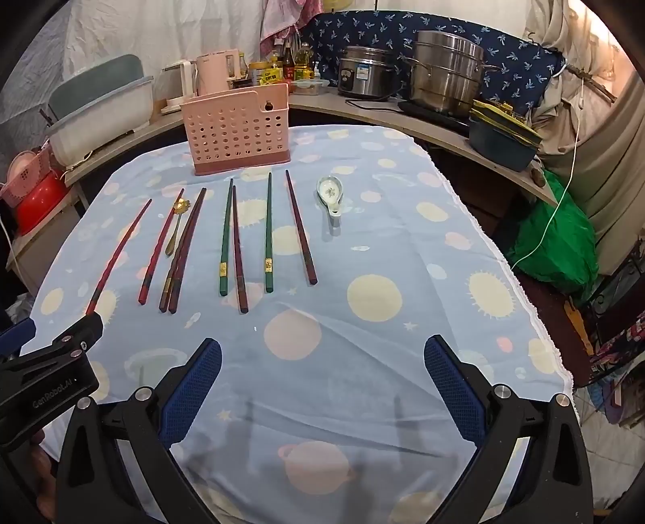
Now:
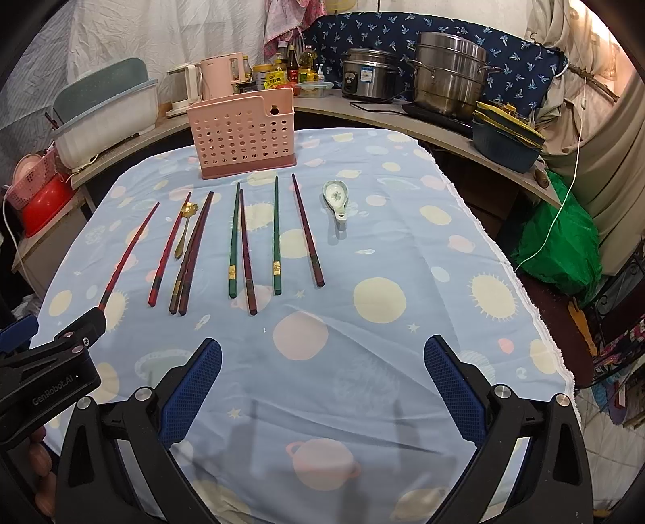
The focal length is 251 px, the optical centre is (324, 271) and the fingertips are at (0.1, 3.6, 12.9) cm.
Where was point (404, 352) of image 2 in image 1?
[401, 351]
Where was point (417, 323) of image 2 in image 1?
[413, 321]
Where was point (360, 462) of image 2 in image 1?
[355, 465]
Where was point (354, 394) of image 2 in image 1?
[349, 395]
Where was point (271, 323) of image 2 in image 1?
[263, 322]
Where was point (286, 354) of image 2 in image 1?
[277, 354]
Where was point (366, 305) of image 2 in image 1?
[360, 303]
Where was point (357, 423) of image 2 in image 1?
[352, 426]
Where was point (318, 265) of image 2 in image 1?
[311, 262]
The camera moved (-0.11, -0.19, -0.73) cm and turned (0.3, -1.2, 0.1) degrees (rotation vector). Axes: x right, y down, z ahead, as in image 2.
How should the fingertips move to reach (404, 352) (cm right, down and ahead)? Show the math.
Same point in image 1: (401, 351)
Lens distortion: small
Without the rotation = (401, 351) rotated by (-0.3, 1.2, -0.1) degrees = (407, 353)
Shift in x = 407 - 404 = 3 px, too small to triangulate
Depth by eye ≈ 19.7 cm
Right of the camera ≈ 6.8 cm
Down from the camera ≈ 6.9 cm
From the fingertips = (right, down, depth) - fingertips = (6.8, 6.9, 19.7) - (0.1, 3.6, 12.9) = (6.7, 3.3, 6.8) cm
Is that point where the fingertips would close? no
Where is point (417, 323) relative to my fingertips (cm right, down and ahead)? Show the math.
Same point in image 1: (413, 321)
Lens distortion: small
Without the rotation = (413, 321) rotated by (-0.3, 1.2, -0.1) degrees = (419, 323)
Shift in x = 419 - 417 = 2 px, too small to triangulate
Depth by eye ≈ 21.6 cm
Right of the camera ≈ 8.5 cm
Down from the camera ≈ 4.8 cm
From the fingertips = (right, down, depth) - fingertips = (8.5, 4.8, 21.6) - (0.1, 3.6, 12.9) = (8.4, 1.2, 8.7) cm
Is that point where the fingertips would close? no
